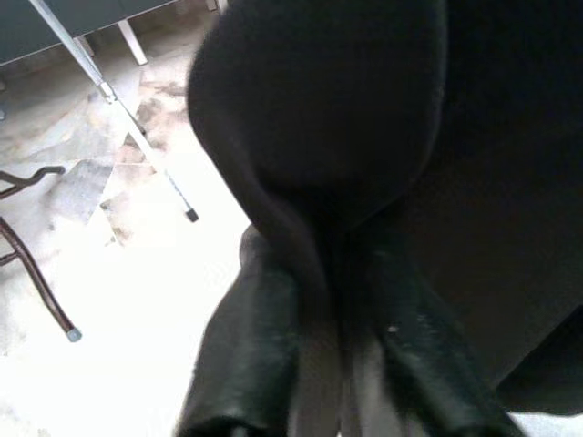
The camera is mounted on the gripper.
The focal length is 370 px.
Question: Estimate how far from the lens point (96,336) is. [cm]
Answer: Somewhere near 83.2 cm.

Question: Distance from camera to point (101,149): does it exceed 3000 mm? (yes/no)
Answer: no

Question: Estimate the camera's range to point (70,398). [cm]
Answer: I'd say 76.3 cm.

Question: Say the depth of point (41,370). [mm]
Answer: Looks like 803 mm.

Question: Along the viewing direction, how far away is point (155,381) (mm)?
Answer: About 762 mm from the camera.

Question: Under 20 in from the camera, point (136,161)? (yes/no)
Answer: no

